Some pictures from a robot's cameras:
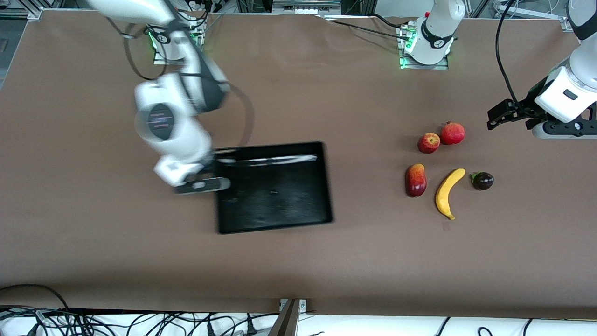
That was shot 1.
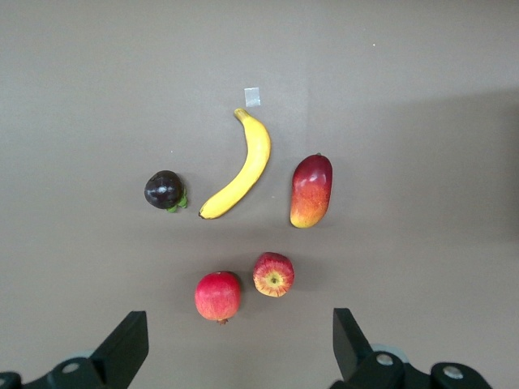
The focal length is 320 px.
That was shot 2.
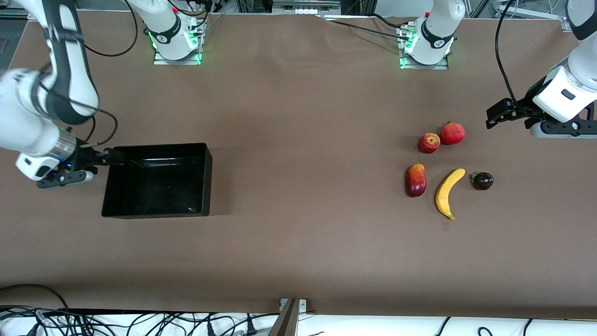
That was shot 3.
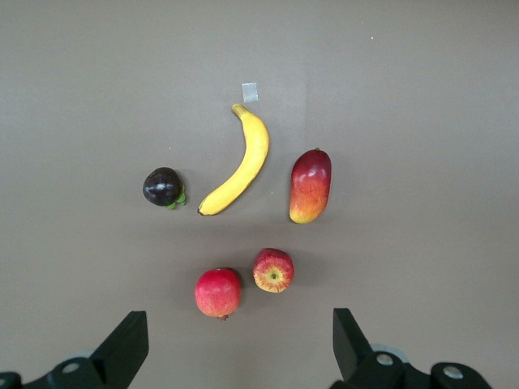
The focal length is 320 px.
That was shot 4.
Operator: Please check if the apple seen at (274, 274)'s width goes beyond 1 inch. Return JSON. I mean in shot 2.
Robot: {"result": true}
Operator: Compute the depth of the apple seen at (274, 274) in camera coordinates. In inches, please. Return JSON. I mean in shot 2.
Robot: {"result_in": 19.5}
